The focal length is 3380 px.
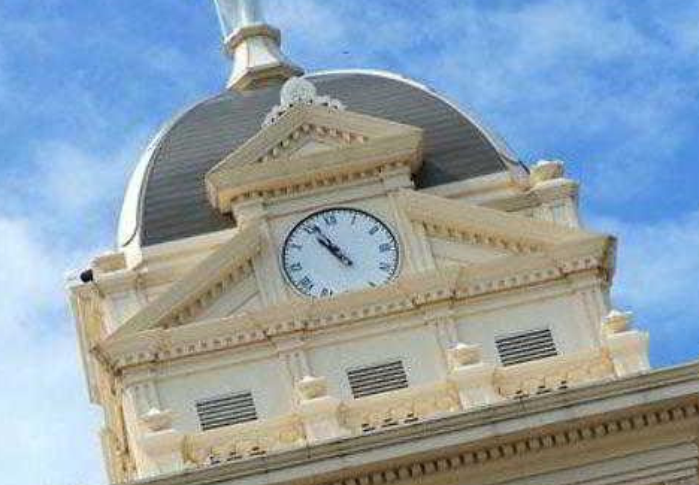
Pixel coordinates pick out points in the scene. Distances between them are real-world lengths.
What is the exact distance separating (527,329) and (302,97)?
5789 millimetres

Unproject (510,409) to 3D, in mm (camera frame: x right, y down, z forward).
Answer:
(2299, 2396, 48444)

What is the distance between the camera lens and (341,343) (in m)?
53.2

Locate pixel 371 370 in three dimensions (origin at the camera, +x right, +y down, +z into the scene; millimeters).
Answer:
(339, 2008, 52900)

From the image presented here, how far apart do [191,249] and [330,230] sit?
2.31m

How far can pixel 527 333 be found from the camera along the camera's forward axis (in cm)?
5318

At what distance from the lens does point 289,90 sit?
56.0m

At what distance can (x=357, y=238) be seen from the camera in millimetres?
54379

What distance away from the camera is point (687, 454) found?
161 ft

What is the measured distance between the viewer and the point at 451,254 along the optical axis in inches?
2131

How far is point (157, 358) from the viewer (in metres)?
52.9

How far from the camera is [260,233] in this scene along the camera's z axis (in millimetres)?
54146

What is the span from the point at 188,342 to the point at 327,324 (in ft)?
7.23

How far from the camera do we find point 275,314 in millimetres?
53063

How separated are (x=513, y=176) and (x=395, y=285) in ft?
11.4

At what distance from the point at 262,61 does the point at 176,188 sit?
4.96m

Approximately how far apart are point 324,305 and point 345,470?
529cm

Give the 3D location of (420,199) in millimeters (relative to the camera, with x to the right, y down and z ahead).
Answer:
(1140, -696, 54330)
